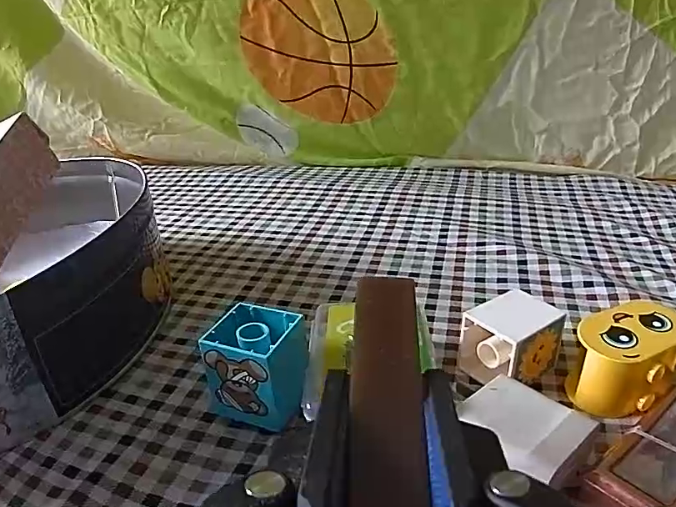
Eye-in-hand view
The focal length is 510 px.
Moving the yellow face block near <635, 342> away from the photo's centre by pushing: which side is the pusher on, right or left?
left
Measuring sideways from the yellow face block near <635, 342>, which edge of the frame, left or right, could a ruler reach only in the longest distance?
left
